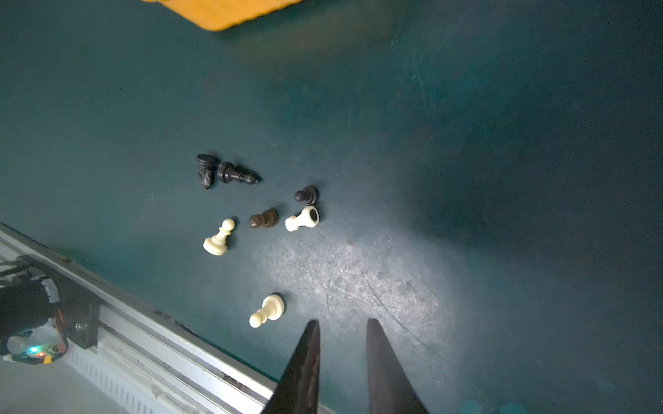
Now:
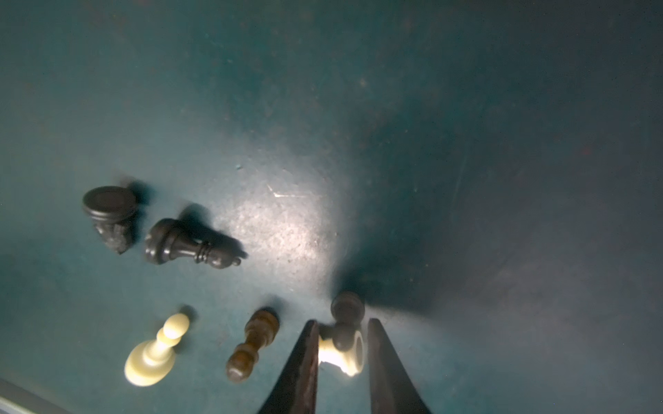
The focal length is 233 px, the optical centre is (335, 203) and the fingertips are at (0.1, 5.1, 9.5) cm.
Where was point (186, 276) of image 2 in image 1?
[237, 200]
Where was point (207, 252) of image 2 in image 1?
[244, 175]
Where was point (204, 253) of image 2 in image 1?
[242, 176]
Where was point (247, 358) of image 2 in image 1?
[259, 219]
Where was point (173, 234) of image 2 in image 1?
[229, 167]
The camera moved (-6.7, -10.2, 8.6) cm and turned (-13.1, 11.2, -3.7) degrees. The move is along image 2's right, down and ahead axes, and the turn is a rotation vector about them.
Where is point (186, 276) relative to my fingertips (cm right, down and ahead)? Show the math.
In image 1: (237, 200)
Lens distortion: small
Without the rotation = (237, 200) rotated by (13.1, -11.2, 3.7) degrees = (175, 133)
Shift in y = 133 - 276 = -143 px
Pixels from centre = 133 - 203 = -70 px
Depth = (focal length * move down - pixels from centre * move ahead) / shift = (233 * (-10.2) - (-70) * 8.6) / (-143) = (-2376.6 - (-602)) / (-143) = -1774.6 / (-143) = 12.4 cm
Right of the camera ≈ -8.0 cm
Down from the camera ≈ 3.6 cm
Offset = (right, down, depth) - fingertips = (-8.0, 3.6, 12.4) - (0.1, 5.1, 9.5) = (-8.1, -1.5, 2.9) cm
Between the fingers? no
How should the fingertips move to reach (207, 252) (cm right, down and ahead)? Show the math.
In image 1: (244, 175)
Lens distortion: small
Without the rotation = (244, 175) rotated by (13.1, -11.2, 3.7) degrees = (182, 103)
Shift in y = 103 - 252 = -149 px
Pixels from centre = 103 - 203 = -100 px
Depth = (focal length * move down - pixels from centre * move ahead) / shift = (233 * (-10.2) - (-100) * 8.6) / (-149) = (-2376.6 - (-860)) / (-149) = -1516.6 / (-149) = 10.2 cm
Right of the camera = (x - centre x) * depth / focal length = (207 - 335) * 10.2 / 233 = -5.6 cm
Down from the camera = (y - centre y) * depth / focal length = (252 - 203) * 10.2 / 233 = 2.1 cm
Offset = (right, down, depth) - fingertips = (-5.6, 2.1, 10.2) - (0.1, 5.1, 9.5) = (-5.7, -3.0, 0.7) cm
Between the fingers? no
